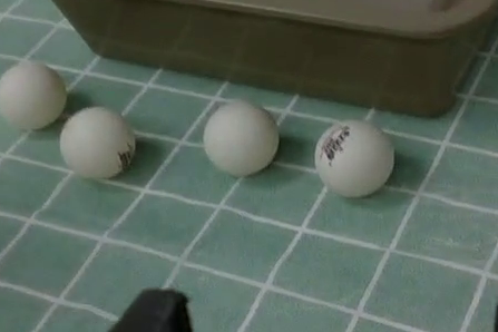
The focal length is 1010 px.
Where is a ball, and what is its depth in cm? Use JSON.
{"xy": [351, 150], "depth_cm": 50.4}
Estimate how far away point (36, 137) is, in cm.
61.5
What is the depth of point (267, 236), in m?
0.52
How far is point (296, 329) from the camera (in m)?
0.47
